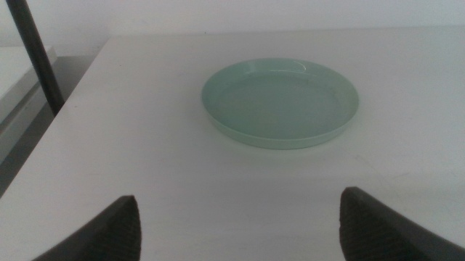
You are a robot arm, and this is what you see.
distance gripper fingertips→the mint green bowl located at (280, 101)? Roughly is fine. 31 cm
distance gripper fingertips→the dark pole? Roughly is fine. 36 cm
